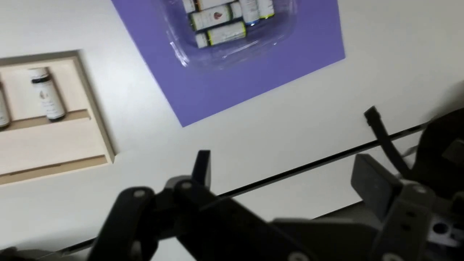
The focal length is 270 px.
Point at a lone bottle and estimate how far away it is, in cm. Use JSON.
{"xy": [47, 95], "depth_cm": 38.9}
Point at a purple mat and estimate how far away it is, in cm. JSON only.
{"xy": [218, 94], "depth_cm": 47.2}
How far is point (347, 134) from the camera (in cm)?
58.4
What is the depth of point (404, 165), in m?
0.641
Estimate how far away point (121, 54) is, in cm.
40.6
